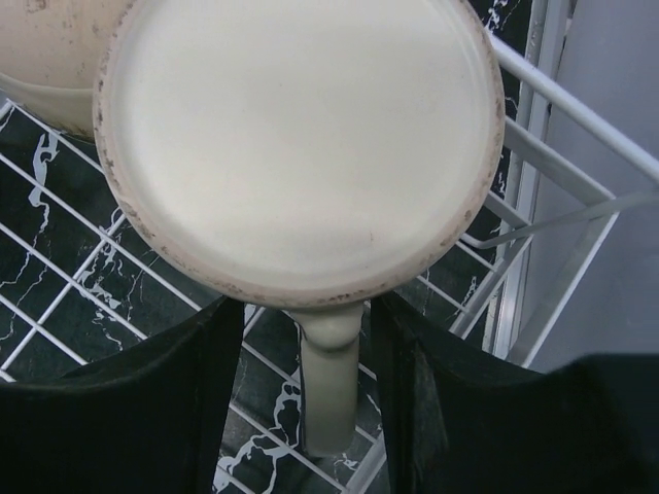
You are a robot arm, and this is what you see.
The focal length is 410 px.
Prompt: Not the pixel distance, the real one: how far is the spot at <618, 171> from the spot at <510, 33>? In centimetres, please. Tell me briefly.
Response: Best guess: 12.0 cm.

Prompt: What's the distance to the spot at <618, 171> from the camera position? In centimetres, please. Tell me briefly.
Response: It's about 22.6 cm away.

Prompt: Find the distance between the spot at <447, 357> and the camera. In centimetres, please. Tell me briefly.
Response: It's 8.3 cm away.

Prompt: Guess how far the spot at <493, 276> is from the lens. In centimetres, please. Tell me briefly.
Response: 25.2 cm.

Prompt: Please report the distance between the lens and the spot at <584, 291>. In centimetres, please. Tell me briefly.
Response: Somewhere near 22.6 cm.

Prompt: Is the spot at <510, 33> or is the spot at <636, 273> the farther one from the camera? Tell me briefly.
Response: The spot at <510, 33>, I'd say.

